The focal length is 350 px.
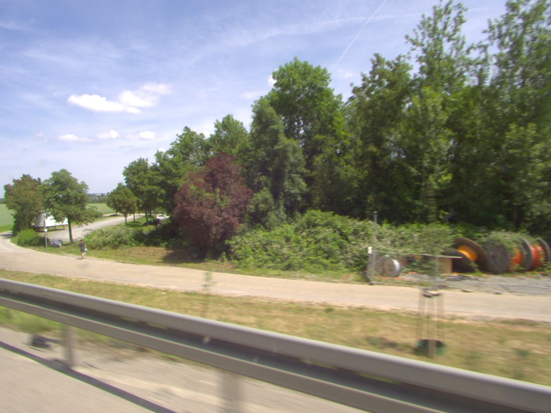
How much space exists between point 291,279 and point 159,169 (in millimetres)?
22964

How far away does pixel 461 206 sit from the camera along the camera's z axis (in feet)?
98.8

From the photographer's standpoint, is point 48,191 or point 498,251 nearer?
point 498,251

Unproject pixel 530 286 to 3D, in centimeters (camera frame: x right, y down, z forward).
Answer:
(1461, 442, 2063)

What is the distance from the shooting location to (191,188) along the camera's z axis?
28.4 meters

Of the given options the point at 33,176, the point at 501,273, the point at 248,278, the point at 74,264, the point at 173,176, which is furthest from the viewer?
the point at 33,176

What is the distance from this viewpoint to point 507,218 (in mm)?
29079

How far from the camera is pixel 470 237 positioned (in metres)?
26.7

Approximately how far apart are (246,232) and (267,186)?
4.59m

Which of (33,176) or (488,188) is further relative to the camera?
(33,176)

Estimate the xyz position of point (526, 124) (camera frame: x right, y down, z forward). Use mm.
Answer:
(18643, -5850, 27021)

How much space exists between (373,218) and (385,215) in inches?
57.1

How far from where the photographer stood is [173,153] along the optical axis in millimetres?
45167

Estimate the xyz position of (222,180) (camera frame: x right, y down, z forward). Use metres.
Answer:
(-4.69, -2.20, 30.34)

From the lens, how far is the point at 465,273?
25266 millimetres

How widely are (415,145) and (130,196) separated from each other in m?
43.9

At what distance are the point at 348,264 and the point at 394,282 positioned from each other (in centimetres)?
474

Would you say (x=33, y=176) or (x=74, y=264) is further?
(x=33, y=176)

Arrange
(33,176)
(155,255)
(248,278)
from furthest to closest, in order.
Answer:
(33,176), (155,255), (248,278)

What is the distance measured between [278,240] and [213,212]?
563 cm

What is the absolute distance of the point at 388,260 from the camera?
23399 mm

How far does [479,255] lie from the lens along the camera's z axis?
82.1ft

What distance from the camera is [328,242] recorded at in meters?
27.7
